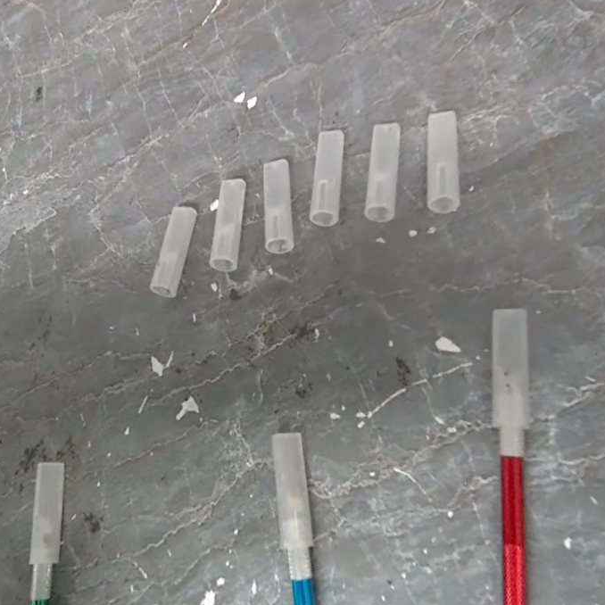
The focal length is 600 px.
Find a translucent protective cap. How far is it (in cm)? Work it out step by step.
Position in the image: (169, 267)
Endpoints: (161, 295), (187, 206)
Apparent span = √((187 − 161)² + (295 − 206)²) = 93 px
Physical span ≈ 4.2 cm
Distance = focal length × physical span ÷ apparent span = 600 × 4.2 ÷ 93 = 27.1 cm
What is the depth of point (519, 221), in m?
0.23
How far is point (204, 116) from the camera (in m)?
0.30
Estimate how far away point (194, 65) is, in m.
0.31
